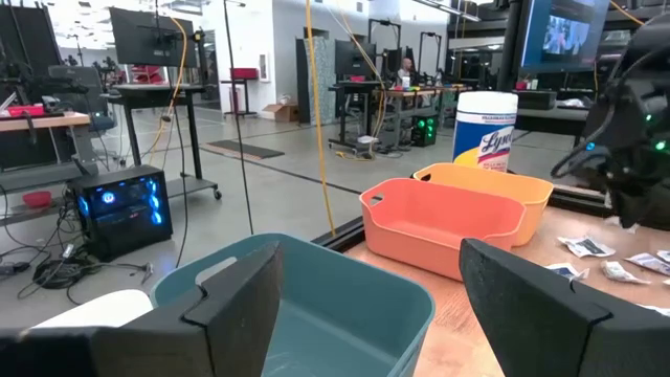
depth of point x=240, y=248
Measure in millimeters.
Its depth is about 339 mm.
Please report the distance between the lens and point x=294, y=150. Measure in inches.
It's roughly 154.0 in from the lens.
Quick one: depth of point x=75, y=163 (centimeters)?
About 180.3 cm.
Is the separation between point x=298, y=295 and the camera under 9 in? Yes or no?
No
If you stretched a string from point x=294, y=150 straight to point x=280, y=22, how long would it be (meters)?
Straight line: 2.157 m.
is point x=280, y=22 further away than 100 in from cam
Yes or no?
Yes
